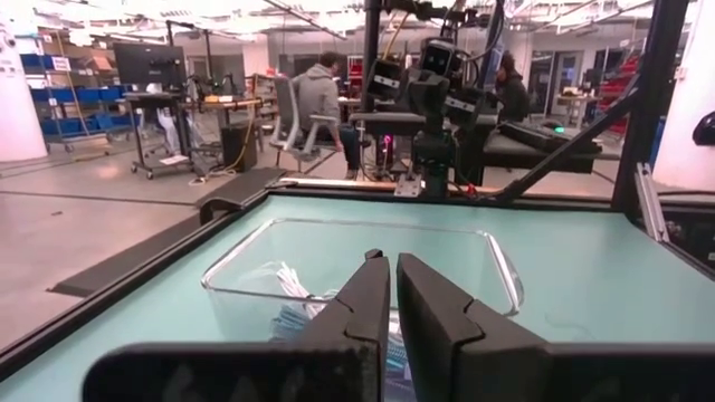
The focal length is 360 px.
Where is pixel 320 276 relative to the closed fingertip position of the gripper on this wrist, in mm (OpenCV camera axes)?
(-62, 72, 348)

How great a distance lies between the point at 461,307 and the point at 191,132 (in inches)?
192.60

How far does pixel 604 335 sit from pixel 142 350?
1.616 feet

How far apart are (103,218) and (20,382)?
3026mm

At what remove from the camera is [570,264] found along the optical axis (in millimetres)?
556

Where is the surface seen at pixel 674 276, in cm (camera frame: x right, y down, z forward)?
(44.6, 10.2, 50.9)

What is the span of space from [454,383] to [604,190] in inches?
38.19

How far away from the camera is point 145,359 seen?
0.110 ft

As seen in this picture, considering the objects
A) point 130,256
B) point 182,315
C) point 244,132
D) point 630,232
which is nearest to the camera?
point 182,315

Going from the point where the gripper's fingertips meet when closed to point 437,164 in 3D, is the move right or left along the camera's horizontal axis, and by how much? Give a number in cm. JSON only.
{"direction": "right", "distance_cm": 15.7}

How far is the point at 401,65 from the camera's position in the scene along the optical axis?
589 millimetres

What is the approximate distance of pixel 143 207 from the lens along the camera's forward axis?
297.3 cm

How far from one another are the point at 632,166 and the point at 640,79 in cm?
16.5

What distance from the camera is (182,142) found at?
433.9 centimetres

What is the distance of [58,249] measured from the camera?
2.36 m

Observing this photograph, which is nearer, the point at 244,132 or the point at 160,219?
the point at 160,219

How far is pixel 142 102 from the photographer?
4118 millimetres

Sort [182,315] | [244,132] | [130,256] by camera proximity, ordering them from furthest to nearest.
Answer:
1. [244,132]
2. [130,256]
3. [182,315]

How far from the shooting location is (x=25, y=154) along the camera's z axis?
4438 mm

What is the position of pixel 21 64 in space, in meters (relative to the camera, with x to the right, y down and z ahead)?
(-4.043, -1.674, 4.276)

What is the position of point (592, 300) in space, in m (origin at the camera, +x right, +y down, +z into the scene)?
(0.301, 0.125, 0.465)

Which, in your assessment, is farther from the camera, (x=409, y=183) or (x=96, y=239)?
(x=96, y=239)

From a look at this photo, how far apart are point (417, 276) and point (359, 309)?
23 millimetres

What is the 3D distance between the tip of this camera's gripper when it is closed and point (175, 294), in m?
0.44

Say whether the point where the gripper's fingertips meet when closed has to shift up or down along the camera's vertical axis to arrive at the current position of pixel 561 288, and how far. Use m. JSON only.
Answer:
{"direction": "down", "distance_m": 0.097}

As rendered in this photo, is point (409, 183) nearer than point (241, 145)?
Yes

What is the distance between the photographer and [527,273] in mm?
537
